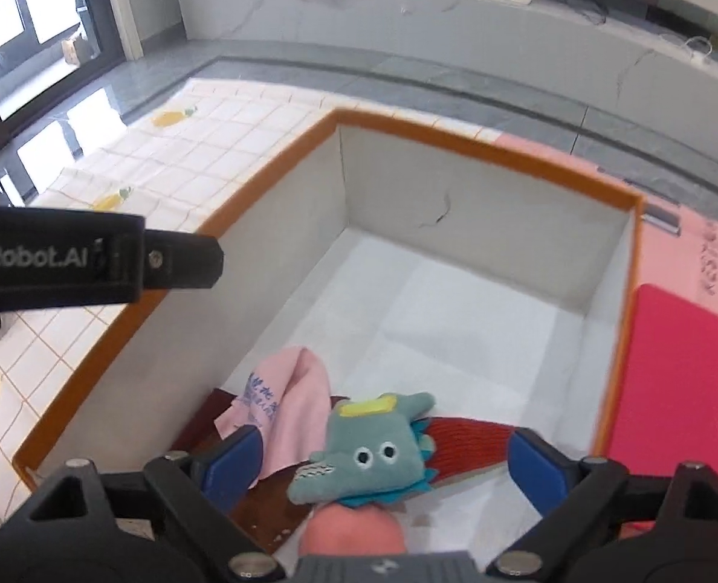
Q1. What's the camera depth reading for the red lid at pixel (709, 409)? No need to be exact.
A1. That's 6 inches.

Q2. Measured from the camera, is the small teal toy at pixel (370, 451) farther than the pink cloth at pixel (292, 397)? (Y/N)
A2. N.

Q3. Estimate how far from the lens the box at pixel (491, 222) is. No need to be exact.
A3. 12 inches, roughly.

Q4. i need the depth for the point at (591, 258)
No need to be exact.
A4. Close to 11 inches.

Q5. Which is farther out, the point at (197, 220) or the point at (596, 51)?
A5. It's the point at (596, 51).

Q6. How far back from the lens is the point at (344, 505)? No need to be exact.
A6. 8 inches.

